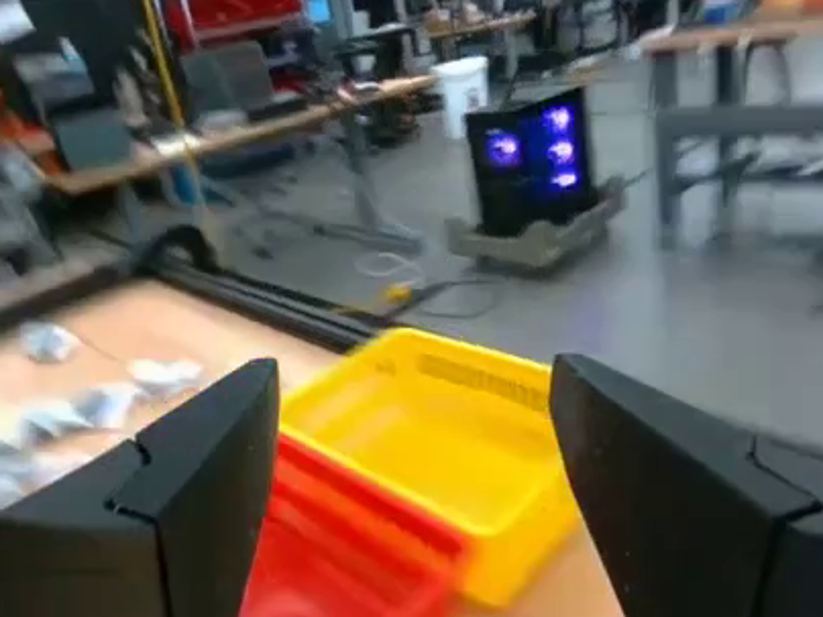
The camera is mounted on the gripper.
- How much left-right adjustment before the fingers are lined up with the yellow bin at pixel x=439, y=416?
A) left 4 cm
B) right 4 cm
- B
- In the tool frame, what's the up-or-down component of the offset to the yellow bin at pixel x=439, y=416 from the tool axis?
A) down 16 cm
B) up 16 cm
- A
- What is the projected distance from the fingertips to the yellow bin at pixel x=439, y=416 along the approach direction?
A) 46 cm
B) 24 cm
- B
